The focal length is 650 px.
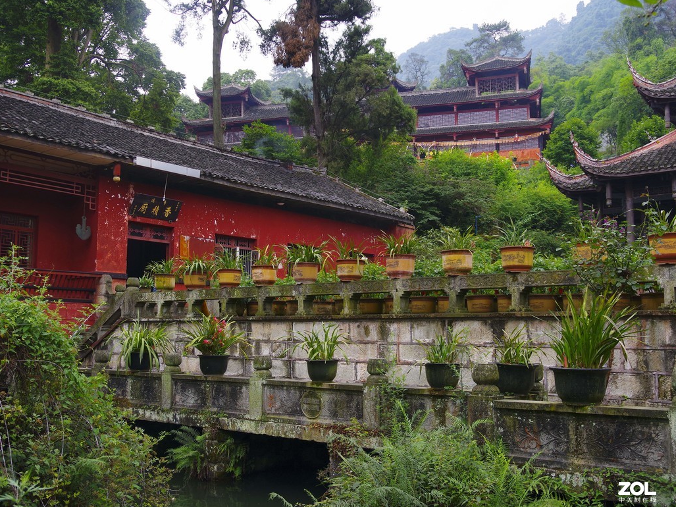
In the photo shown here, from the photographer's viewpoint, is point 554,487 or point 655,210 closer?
point 554,487

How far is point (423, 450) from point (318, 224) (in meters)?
12.1

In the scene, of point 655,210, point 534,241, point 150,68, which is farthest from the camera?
point 150,68

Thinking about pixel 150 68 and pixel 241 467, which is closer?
pixel 241 467

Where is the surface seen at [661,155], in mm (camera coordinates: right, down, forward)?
(8094, -2445, 16506)

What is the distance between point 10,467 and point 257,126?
2101cm

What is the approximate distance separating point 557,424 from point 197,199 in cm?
1055

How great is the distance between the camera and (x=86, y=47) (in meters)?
24.0

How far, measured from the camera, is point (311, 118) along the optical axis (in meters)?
23.0

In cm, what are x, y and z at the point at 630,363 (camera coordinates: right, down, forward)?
(288, 108, 647)

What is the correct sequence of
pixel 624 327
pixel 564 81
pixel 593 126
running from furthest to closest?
1. pixel 564 81
2. pixel 593 126
3. pixel 624 327

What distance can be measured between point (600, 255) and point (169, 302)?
642cm

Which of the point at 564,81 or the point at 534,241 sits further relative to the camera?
the point at 564,81

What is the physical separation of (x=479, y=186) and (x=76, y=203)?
1304cm

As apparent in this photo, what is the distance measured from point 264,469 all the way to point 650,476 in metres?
5.00

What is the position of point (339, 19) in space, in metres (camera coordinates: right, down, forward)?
(0.06, -8.23, 22.89)

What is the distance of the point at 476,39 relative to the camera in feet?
213

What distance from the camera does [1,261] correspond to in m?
5.09

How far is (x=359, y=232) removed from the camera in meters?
18.2

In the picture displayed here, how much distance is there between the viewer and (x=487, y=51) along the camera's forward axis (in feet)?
213

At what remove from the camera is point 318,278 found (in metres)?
9.52

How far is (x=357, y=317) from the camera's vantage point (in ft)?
27.4

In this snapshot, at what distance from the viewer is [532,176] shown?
29.6 meters
